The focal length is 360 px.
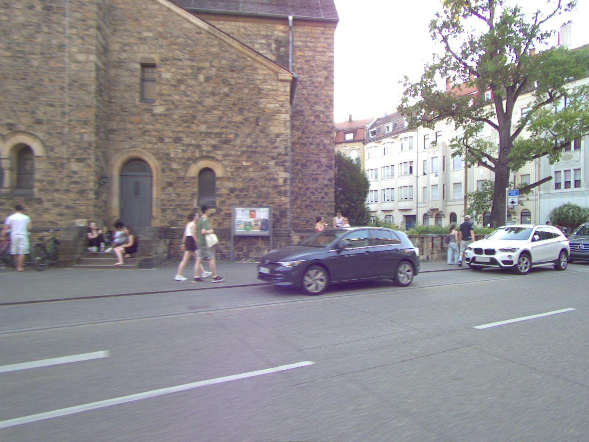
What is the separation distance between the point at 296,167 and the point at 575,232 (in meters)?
12.6

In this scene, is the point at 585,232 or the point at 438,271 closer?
the point at 438,271

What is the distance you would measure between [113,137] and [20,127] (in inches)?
105

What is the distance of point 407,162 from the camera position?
5382cm

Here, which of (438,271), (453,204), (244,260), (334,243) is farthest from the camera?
(453,204)

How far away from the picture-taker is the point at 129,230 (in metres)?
11.5

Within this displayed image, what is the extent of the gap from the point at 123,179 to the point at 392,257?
33.5 feet

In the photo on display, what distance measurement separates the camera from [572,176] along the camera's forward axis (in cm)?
3560

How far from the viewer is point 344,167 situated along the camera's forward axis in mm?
21515

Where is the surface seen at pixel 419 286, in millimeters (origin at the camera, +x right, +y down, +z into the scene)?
(3053, 1531, 8834)

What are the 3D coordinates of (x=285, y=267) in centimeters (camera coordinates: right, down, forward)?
(-19, 95, 775)

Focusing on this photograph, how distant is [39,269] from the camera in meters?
9.94

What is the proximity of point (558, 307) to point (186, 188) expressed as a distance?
1153cm

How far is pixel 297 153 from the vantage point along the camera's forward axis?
17.0 metres

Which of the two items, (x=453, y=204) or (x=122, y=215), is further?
(x=453, y=204)

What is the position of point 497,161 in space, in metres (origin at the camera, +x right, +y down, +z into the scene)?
(14.50, -4.06, 25.75)

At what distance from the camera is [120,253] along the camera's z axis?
1153 centimetres

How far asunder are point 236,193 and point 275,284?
5.80 m

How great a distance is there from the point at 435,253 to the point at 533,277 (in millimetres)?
5028

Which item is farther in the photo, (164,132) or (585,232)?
(585,232)

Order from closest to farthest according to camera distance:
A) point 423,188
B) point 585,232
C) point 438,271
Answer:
point 438,271
point 585,232
point 423,188

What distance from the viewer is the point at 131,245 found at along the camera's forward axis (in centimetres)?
1153

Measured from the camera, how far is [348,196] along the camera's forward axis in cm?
2068
